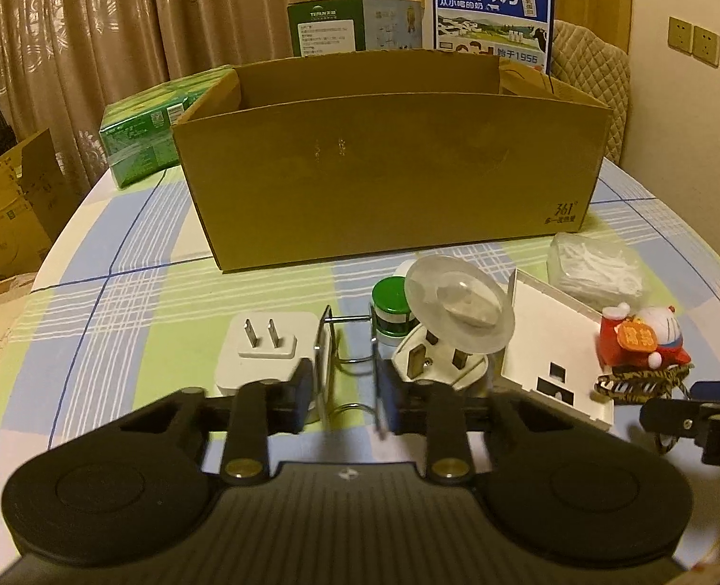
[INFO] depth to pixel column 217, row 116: 18.3cm
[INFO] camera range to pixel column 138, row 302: 25.5cm
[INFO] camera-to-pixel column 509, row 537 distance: 4.3cm
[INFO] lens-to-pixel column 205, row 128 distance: 18.8cm
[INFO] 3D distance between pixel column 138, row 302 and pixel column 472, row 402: 27.1cm
